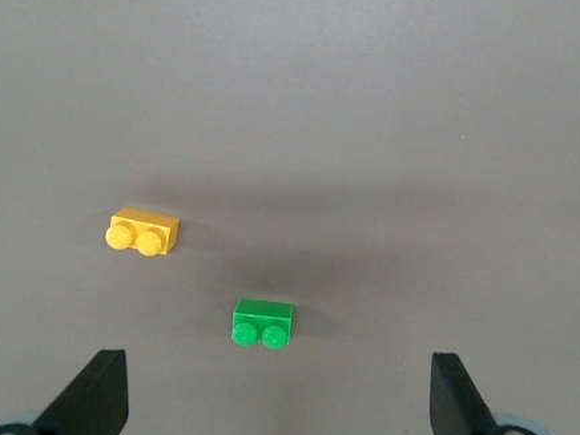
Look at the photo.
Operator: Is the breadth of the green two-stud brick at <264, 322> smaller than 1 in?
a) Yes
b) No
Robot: b) No
